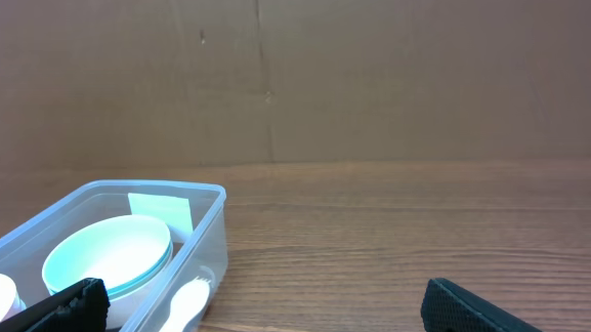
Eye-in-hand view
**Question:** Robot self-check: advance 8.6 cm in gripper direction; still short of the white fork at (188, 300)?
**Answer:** yep

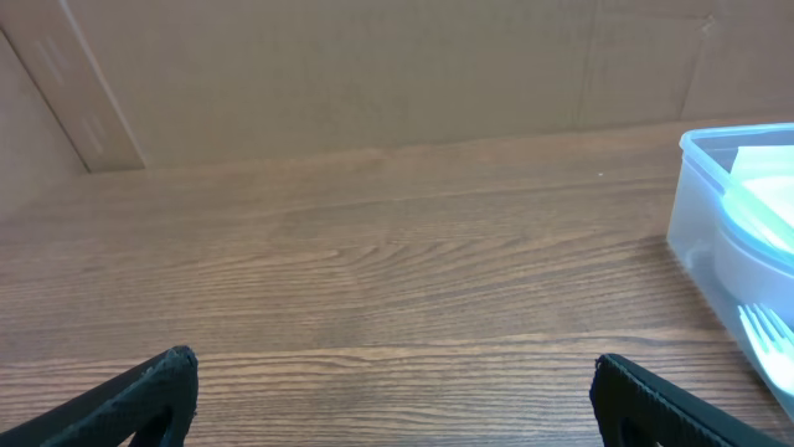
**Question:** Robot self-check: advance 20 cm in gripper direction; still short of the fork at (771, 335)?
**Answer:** nope

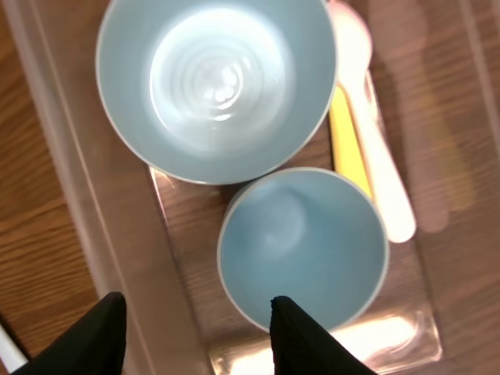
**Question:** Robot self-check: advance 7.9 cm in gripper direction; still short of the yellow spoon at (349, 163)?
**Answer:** yep

